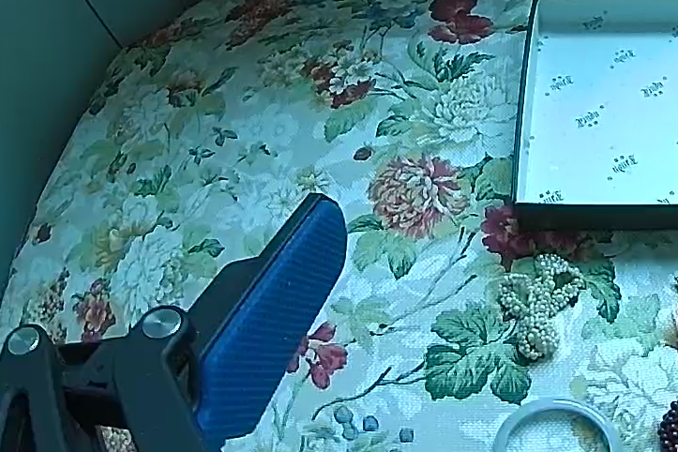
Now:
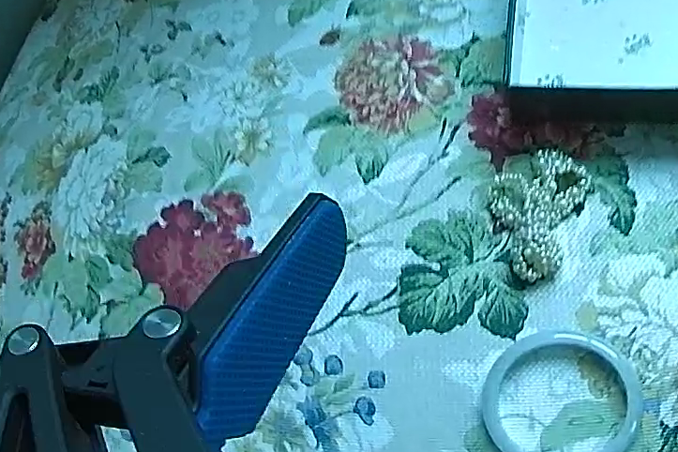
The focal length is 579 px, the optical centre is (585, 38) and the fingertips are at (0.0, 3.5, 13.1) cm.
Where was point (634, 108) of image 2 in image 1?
[620, 220]
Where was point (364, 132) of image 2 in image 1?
[394, 236]
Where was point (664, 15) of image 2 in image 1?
[648, 137]
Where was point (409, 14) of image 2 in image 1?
[430, 135]
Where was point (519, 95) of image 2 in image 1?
[525, 209]
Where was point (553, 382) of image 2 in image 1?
[551, 438]
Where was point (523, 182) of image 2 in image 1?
[527, 280]
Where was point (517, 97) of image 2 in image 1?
[523, 211]
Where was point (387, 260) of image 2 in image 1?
[416, 341]
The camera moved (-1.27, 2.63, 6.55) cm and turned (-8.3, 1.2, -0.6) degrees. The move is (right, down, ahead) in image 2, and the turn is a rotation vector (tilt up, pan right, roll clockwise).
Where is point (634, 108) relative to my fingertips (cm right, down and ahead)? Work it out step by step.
Same point in image 1: (620, 220)
Lens distortion: small
With the camera's turn undone = (620, 220) rotated by (8.3, -1.2, 0.6) degrees = (605, 131)
Disparity in x = 605 - 634 = -29 px
Pixels from centre = 605 - 585 = 20 px
Depth = (focal length * move right - pixels from centre * move ahead) / disparity = (579 * (-1.27) - 20 * 6.55) / (-29) = (-735.33 - 131) / (-29) = -866.33 / (-29) = 29.9 cm
Right of the camera = (x - centre x) * depth / focal length = (634 - 585) * 29.9 / 579 = 2.5 cm
Down from the camera = (y - centre y) * depth / focal length = (108 - 38) * 29.9 / 579 = 3.6 cm
From the fingertips = (right, down, depth) - fingertips = (2.5, 3.6, 29.9) - (0.0, 3.5, 13.1) = (2.5, 0.1, 16.8) cm
Between the fingers? no
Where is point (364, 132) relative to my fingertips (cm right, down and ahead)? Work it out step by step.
Same point in image 1: (394, 236)
Lens distortion: too large to triangulate
Depth by eye ~ 30.5 cm
Right of the camera ~ -12.4 cm
Down from the camera ~ 5.3 cm
From the fingertips = (right, down, depth) - fingertips = (-12.4, 5.3, 30.5) - (0.0, 3.5, 13.1) = (-12.4, 1.8, 17.4) cm
Between the fingers? no
